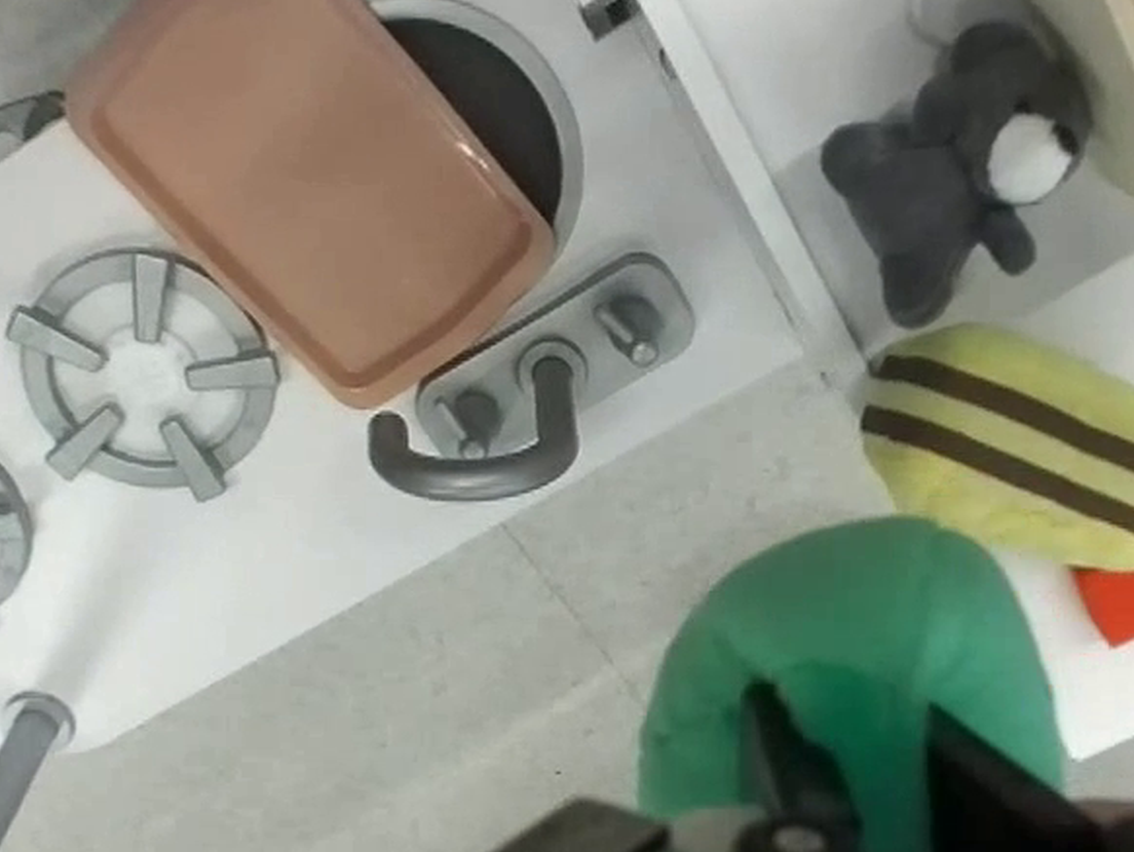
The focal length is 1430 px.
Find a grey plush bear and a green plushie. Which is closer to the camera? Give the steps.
Grey plush bear: pixel (940, 166), depth ~ 34.0 cm
Green plushie: pixel (862, 615), depth ~ 17.1 cm
Compare the depths: 17.1 < 34.0
Closer to the camera: green plushie
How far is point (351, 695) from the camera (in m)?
1.418
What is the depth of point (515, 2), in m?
0.694
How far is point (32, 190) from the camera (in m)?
0.735
